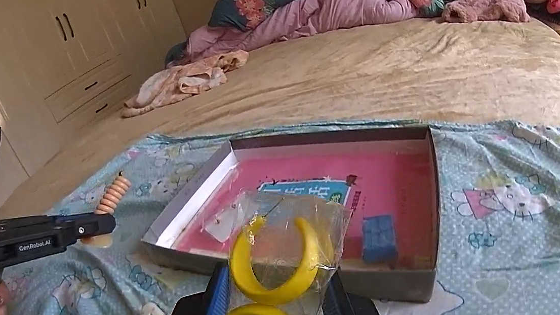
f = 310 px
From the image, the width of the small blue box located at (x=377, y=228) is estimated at 28 mm.
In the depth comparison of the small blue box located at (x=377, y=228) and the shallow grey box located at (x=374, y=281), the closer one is the shallow grey box.
